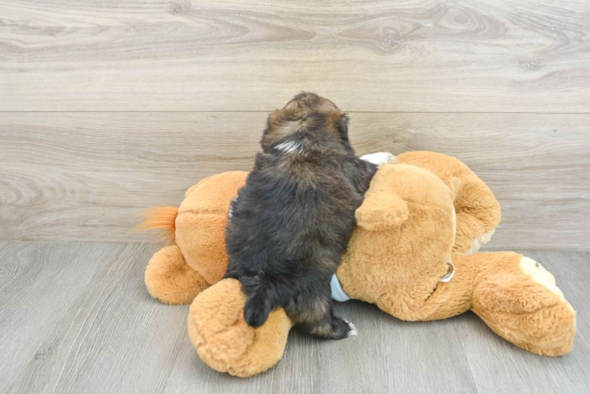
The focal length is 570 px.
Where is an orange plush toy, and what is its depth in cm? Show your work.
Pixel: (374, 266)
Edge pixels: (148, 269), (551, 275)
Apparent size = sqrt((551 - 148)^2 + (275 - 269)^2) = 403 px
True size: about 48.7 cm
Depth = focal length * true size / apparent size = 570 * 48.7 / 403 = 68.9 cm
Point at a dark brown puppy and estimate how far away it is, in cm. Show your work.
Pixel: (297, 215)
Edge pixels: (288, 314), (315, 94)
Apparent size = sqrt((315 - 288)^2 + (314 - 94)^2) = 222 px
True size: about 25.5 cm
Depth = focal length * true size / apparent size = 570 * 25.5 / 222 = 65.5 cm
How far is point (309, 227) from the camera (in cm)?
64.2
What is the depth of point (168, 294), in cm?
77.9
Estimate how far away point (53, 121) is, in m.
0.882
